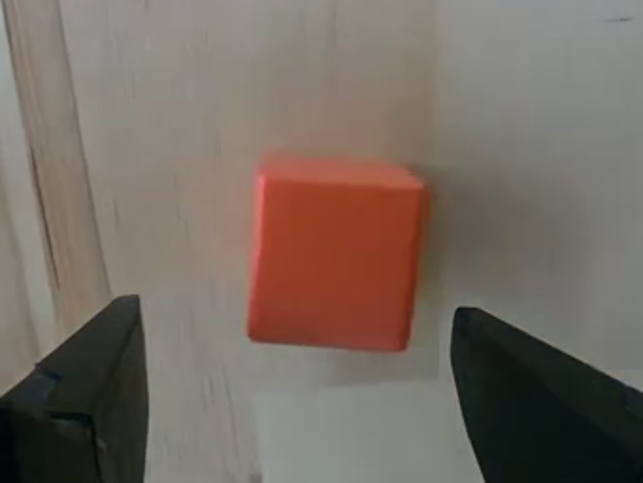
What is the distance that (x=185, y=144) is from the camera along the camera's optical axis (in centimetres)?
12.7

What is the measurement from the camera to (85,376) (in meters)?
0.071

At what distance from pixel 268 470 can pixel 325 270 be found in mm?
65

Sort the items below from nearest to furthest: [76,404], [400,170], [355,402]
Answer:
[76,404] → [400,170] → [355,402]

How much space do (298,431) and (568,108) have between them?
93 mm

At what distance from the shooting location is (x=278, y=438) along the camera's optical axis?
145 mm

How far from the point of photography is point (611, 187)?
133mm

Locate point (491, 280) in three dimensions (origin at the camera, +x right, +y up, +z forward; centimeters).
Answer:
(3.7, -0.9, 13.7)

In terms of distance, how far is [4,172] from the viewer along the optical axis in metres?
0.126

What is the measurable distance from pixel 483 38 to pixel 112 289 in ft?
0.312

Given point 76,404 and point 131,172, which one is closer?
point 76,404

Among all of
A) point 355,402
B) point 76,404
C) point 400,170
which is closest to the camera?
point 76,404

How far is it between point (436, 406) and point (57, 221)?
0.095 m

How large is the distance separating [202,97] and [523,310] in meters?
0.084

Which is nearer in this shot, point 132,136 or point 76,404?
point 76,404

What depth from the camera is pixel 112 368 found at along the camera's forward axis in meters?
0.073

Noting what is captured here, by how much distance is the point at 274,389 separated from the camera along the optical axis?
0.464 feet

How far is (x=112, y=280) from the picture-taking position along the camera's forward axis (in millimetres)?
133

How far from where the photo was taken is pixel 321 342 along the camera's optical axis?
110mm

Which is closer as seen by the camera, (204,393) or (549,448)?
(549,448)

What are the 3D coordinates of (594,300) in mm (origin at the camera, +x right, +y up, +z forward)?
(61, -13, 140)

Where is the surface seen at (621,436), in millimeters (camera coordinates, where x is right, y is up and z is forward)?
(30, -20, 63)
